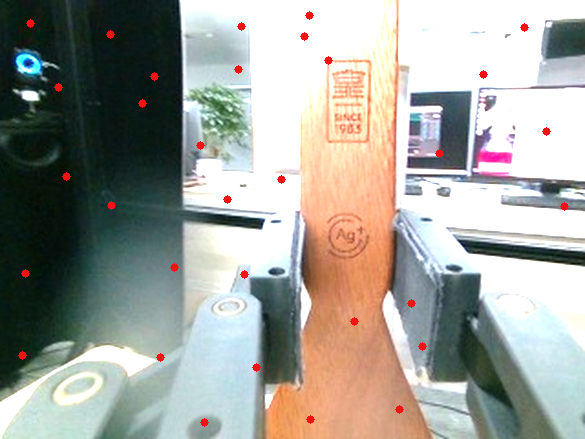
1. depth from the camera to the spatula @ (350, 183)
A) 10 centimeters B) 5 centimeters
A
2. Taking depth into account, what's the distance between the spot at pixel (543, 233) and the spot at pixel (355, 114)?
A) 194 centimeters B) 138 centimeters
B
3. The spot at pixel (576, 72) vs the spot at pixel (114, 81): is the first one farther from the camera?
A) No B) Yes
B
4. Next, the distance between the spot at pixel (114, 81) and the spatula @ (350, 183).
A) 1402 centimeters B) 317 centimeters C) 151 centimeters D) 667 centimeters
C
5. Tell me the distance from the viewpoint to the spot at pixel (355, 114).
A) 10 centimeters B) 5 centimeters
A
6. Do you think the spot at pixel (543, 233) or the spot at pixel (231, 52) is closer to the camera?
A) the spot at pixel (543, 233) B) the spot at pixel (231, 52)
A
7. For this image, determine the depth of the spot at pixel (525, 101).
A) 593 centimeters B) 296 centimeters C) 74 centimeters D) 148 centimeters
D
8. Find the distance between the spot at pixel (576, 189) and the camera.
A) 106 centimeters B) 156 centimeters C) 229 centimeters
B
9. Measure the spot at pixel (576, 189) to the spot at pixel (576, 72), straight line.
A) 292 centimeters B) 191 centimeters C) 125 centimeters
A
